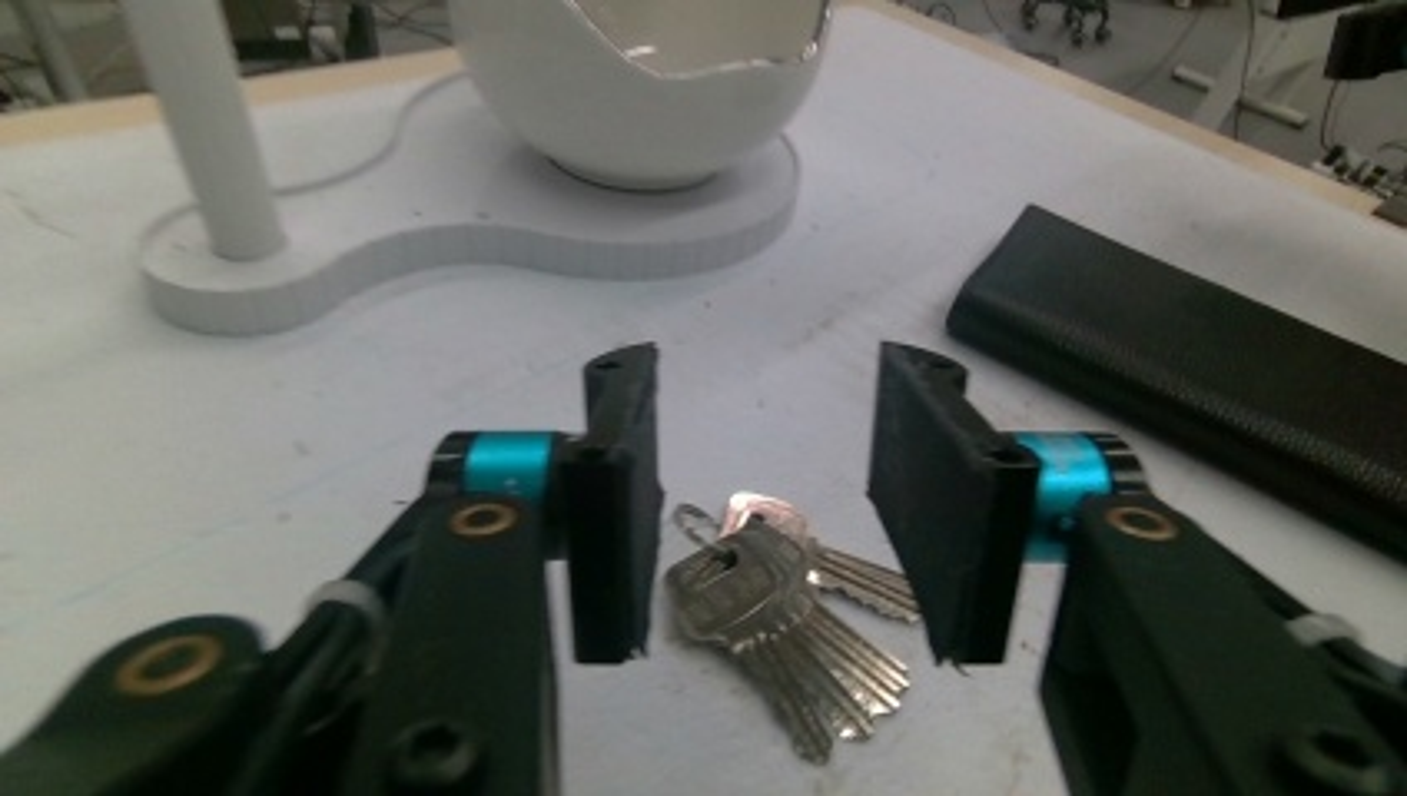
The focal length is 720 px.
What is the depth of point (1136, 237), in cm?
34.7
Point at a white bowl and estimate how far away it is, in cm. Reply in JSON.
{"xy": [642, 87], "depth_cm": 22.3}
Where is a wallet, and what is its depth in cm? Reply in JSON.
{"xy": [1272, 396], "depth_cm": 23.5}
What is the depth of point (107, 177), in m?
0.258
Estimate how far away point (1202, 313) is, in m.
0.267
